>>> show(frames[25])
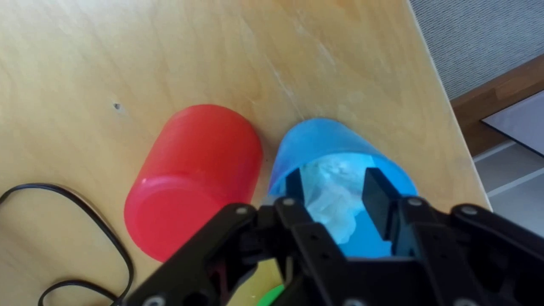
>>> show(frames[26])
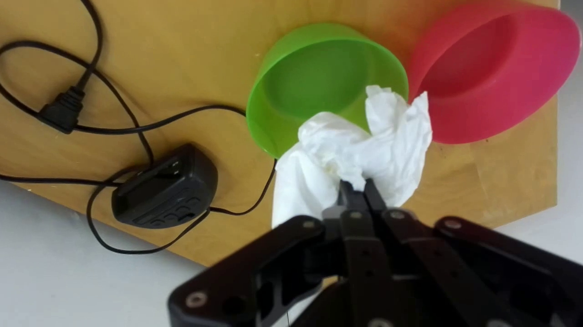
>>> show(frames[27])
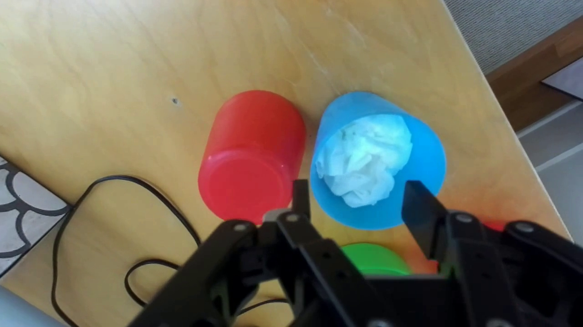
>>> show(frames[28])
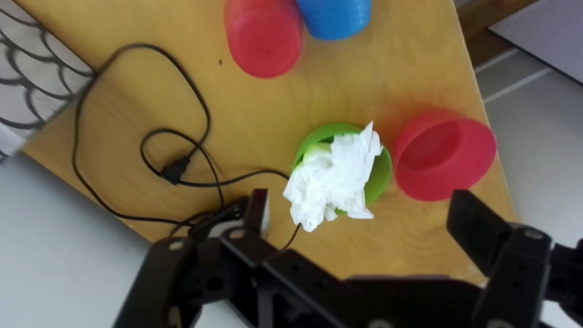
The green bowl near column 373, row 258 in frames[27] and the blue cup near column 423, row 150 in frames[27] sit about 122 millimetres from each other.
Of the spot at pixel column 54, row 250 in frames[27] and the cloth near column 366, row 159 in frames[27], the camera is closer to the cloth near column 366, row 159 in frames[27].
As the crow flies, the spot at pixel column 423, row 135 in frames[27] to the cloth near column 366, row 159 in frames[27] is 36 millimetres.
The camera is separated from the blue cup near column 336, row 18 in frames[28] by 261 millimetres.
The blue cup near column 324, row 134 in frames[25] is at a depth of 174 millimetres.
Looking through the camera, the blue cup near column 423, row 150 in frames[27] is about 198 millimetres away.
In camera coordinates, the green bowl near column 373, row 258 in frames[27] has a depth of 282 millimetres.
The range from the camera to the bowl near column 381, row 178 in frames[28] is 398 millimetres.
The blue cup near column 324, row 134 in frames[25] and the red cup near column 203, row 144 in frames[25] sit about 66 millimetres from each other.
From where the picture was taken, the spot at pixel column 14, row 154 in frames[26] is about 293 millimetres away.
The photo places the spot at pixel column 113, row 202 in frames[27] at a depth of 298 millimetres.
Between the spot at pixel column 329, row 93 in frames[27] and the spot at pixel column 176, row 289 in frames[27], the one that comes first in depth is the spot at pixel column 176, row 289 in frames[27].
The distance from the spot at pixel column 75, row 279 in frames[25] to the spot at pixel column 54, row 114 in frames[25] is 147 millimetres.
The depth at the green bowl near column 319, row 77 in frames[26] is 273 millimetres.
